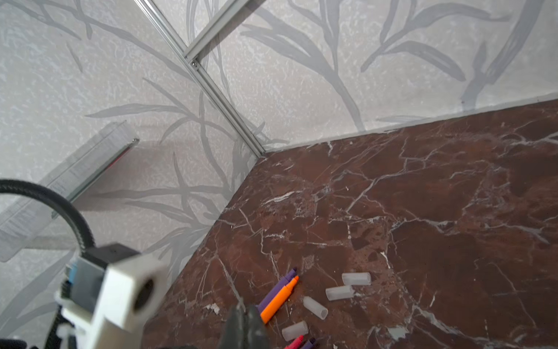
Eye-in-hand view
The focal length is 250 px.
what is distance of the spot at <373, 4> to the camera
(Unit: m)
0.472 meters
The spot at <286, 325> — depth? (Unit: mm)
396 millimeters
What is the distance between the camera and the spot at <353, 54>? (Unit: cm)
54.9 centimeters
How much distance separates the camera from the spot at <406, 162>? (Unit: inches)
19.4 inches
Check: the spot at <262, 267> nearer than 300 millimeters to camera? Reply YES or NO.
NO
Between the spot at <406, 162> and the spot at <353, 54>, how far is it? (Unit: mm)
234 millimeters
